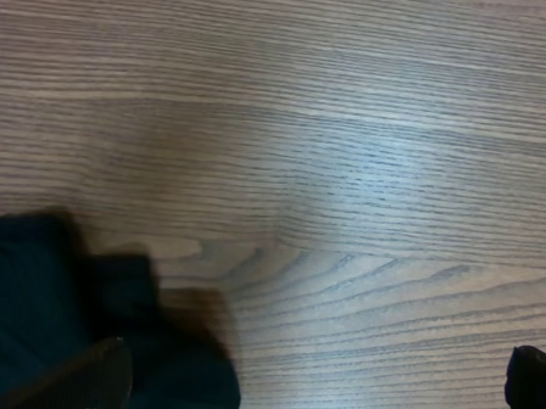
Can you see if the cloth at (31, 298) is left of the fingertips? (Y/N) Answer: Y
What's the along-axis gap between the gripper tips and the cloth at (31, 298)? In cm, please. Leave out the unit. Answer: 10.9
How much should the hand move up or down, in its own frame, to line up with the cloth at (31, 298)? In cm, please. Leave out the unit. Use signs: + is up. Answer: -6.6
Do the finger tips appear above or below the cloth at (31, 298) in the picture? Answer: below
